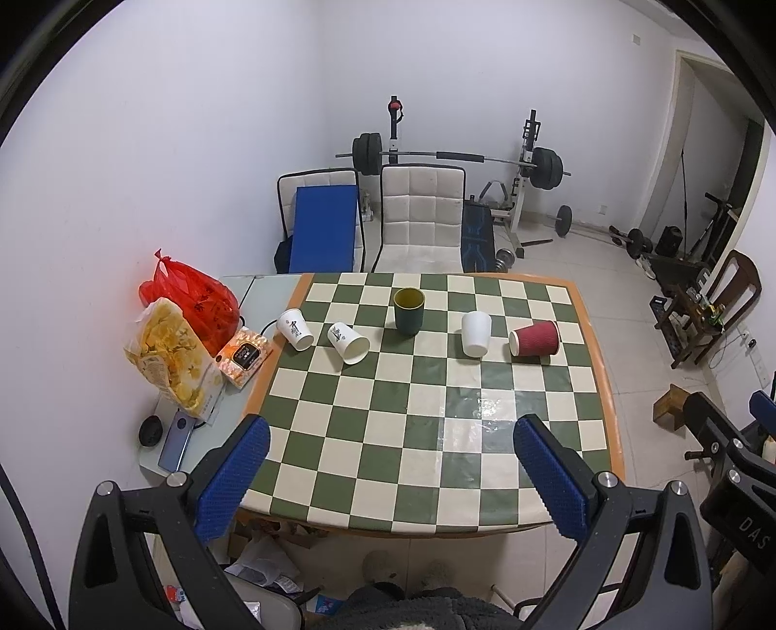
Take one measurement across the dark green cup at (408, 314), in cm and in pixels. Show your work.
Physical span ~ 11.6 cm
Opposite edges: (408, 288), (408, 335)
Span in pixels = 335 - 288 = 47 px
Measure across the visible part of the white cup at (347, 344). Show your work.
Physical span ~ 10.6 cm
Opposite edges: (328, 331), (365, 356)
Span in pixels = sqrt((365 - 328)**2 + (356 - 331)**2) = 45 px
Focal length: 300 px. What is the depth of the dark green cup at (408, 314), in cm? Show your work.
Depth = focal length * physical span / span in pixels = 300 * 11.6 / 47 = 74.0 cm
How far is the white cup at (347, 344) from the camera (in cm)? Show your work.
Depth = focal length * physical span / span in pixels = 300 * 10.6 / 45 = 70.7 cm
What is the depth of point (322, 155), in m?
1.849
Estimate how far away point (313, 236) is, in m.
1.292
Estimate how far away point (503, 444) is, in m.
0.554
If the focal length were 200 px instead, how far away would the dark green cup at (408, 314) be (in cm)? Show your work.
Depth = focal length * physical span / span in pixels = 200 * 11.6 / 47 = 49.4 cm
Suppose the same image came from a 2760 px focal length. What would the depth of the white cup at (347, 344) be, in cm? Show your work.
Depth = focal length * physical span / span in pixels = 2760 * 10.6 / 45 = 650.1 cm
